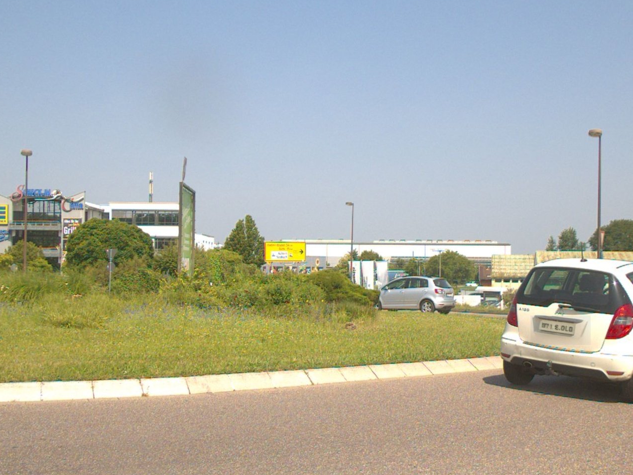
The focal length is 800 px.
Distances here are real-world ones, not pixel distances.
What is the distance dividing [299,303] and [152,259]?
141ft

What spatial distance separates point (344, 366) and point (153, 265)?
1963 inches

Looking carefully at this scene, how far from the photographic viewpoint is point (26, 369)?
29.0 feet

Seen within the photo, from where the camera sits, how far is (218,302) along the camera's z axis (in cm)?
1693

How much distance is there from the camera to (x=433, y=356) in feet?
37.5

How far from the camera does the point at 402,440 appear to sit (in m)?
6.72

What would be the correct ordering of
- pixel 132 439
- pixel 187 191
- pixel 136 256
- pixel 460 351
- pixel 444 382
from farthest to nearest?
pixel 136 256 → pixel 187 191 → pixel 460 351 → pixel 444 382 → pixel 132 439

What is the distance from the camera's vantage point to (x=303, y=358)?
1063cm

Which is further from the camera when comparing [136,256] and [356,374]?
[136,256]

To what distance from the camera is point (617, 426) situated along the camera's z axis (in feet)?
24.8

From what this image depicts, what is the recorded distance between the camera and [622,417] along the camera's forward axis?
26.3ft

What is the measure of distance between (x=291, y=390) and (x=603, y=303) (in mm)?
3593

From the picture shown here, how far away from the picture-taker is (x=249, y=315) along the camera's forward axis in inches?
592

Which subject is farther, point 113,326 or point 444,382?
point 113,326

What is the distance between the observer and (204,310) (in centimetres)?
1525

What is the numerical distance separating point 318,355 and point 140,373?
275 centimetres

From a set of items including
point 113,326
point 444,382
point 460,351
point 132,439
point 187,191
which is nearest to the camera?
point 132,439

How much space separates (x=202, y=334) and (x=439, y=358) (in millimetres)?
3879

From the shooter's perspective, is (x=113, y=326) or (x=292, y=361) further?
(x=113, y=326)

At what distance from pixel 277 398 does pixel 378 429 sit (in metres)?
1.64

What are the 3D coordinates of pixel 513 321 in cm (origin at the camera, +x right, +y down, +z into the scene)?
(233, 95, 945)

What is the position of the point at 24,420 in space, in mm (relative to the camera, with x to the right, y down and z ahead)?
(-2602, 1558, 7184)

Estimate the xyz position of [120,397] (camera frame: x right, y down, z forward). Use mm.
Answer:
(-2069, 1606, 8488)
